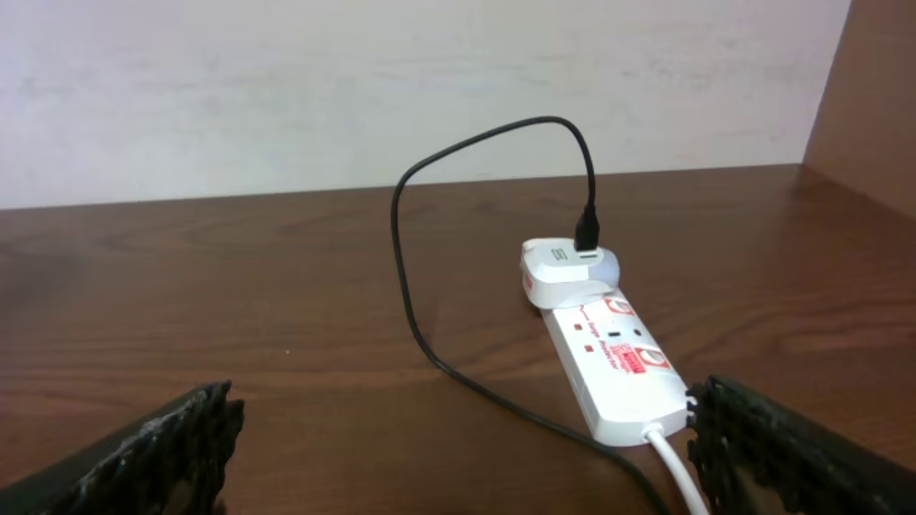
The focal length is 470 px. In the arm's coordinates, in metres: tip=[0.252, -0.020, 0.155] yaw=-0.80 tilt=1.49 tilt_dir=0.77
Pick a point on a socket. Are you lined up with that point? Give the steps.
Socket: at (616, 364)
Going straight down, the gripper lands: below the image
Error right in the image: about 0.097 m
Error up in the image: about 0.156 m
Image right, in the arm's axes = (cos(yaw), sin(yaw)) = (cos(-0.80), sin(-0.80)) = (0.697, -0.717)
Image up, in the arm's axes = (-sin(yaw), cos(yaw)) = (0.717, 0.697)
Move = error right * image right + error up * image up = 0.097 * (0.697, -0.717) + 0.156 * (0.717, 0.697) = (0.179, 0.039) m
New position = tip + move = (0.252, -0.020) + (0.179, 0.039) = (0.431, 0.019) m
Distance to move = sqrt(0.179^2 + 0.039^2) = 0.183 m
Lined up (within 0.02 m)? 0.183 >= 0.02, so no
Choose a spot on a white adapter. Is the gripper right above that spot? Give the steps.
White adapter: at (564, 269)
Going straight down, the gripper lands: below the image
Error right in the image: about 0.076 m
Error up in the image: about 0.225 m
Image right, in the arm's axes = (cos(yaw), sin(yaw)) = (cos(-0.80), sin(-0.80)) = (0.697, -0.717)
Image up, in the arm's axes = (-sin(yaw), cos(yaw)) = (0.717, 0.697)
Move = error right * image right + error up * image up = 0.076 * (0.697, -0.717) + 0.225 * (0.717, 0.697) = (0.214, 0.102) m
New position = tip + move = (0.252, -0.020) + (0.214, 0.102) = (0.466, 0.082) m
Distance to move = sqrt(0.214^2 + 0.102^2) = 0.237 m
Lined up (within 0.02 m)? 0.237 >= 0.02, so no
